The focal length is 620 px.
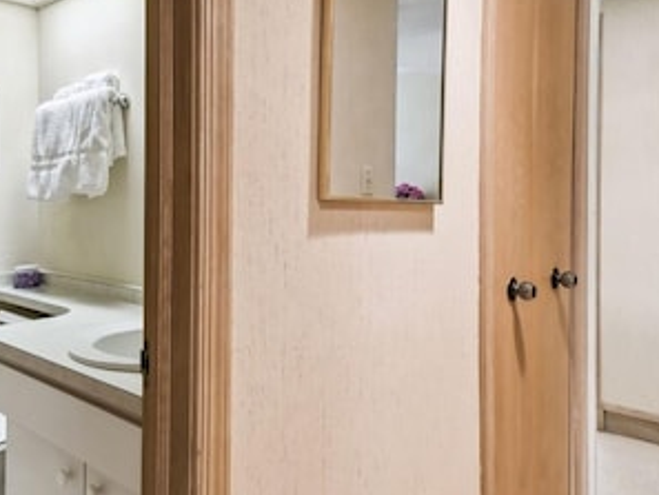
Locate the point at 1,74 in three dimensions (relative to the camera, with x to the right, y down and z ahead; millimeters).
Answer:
(-1461, -768, 2527)

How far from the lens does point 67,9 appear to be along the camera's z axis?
2.50 m

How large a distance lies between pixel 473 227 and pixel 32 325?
1324 millimetres

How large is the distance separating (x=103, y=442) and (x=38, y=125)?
1.64 meters

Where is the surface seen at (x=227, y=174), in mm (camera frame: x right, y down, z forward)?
(-152, -108, 882)

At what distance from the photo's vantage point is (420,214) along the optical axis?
135 cm

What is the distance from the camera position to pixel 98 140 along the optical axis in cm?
224

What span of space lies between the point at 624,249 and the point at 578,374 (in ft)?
4.98

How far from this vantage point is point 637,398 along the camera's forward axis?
11.4ft

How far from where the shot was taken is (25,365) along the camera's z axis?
5.11 ft

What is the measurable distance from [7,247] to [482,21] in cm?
219

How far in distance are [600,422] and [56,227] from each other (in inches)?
117

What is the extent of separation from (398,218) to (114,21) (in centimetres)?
166

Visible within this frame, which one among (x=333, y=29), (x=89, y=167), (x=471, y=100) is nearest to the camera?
(x=333, y=29)

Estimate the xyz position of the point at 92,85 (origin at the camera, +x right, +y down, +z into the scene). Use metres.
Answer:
(-0.95, -0.64, 2.31)

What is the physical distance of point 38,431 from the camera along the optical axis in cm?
154

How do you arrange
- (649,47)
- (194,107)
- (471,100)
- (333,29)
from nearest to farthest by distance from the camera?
(194,107) < (333,29) < (471,100) < (649,47)

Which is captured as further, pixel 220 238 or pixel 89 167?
pixel 89 167

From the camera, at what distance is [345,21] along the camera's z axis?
43.4 inches

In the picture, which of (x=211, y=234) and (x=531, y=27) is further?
(x=531, y=27)

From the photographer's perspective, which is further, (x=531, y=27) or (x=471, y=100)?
(x=531, y=27)

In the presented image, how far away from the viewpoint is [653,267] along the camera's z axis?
3382 mm

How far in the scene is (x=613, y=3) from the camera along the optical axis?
3.36m
